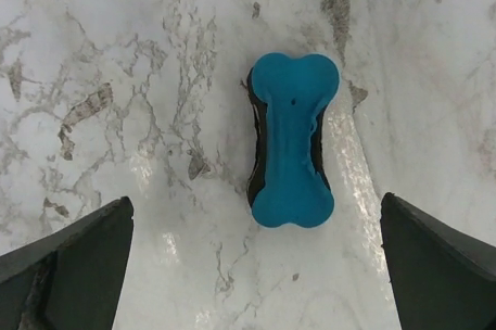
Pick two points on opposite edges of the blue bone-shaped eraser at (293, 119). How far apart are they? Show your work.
Physical size ~ 6.9 cm
Opposite edges: (293, 56), (293, 224)
Apparent size = 224 - 56 = 168 px
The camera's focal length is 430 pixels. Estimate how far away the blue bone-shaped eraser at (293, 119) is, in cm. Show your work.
Distance from the camera = focal length * physical size / apparent size = 430 * 6.9 / 168 = 17.7 cm
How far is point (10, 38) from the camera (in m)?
0.185
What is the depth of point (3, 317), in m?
0.076
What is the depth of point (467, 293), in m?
0.087
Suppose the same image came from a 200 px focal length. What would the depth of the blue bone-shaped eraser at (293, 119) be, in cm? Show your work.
Distance from the camera = focal length * physical size / apparent size = 200 * 6.9 / 168 = 8.2 cm
